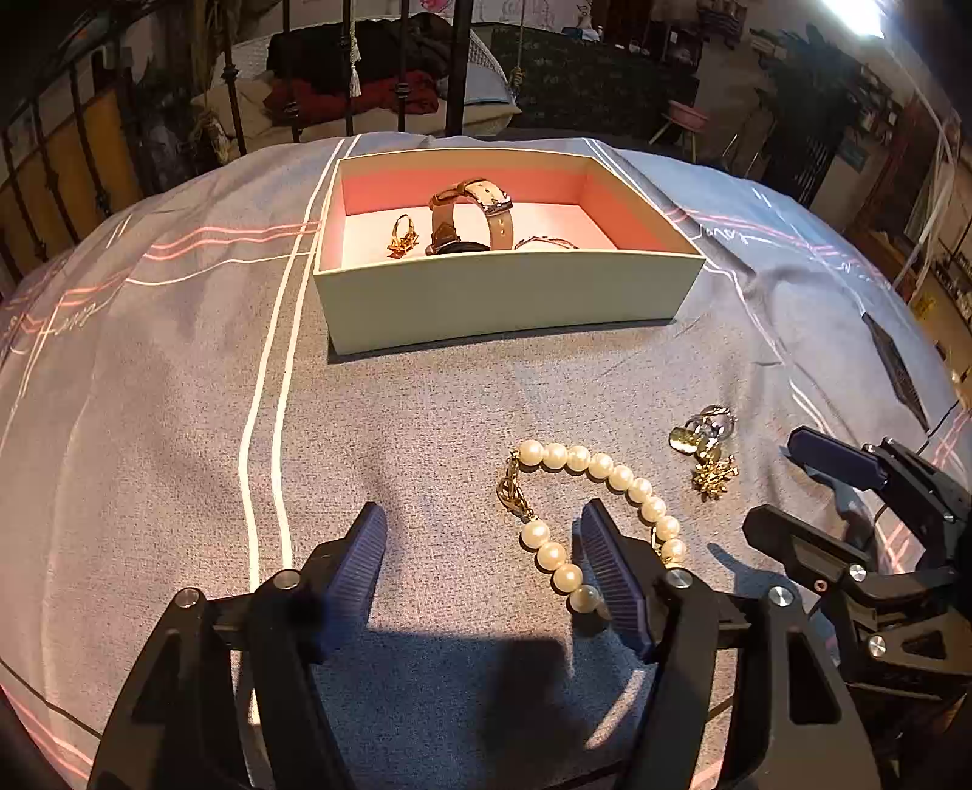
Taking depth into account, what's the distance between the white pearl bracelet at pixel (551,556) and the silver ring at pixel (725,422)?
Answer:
10.8 cm
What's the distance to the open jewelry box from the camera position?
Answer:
13.9 cm
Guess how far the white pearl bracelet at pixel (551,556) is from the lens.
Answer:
11.4 cm
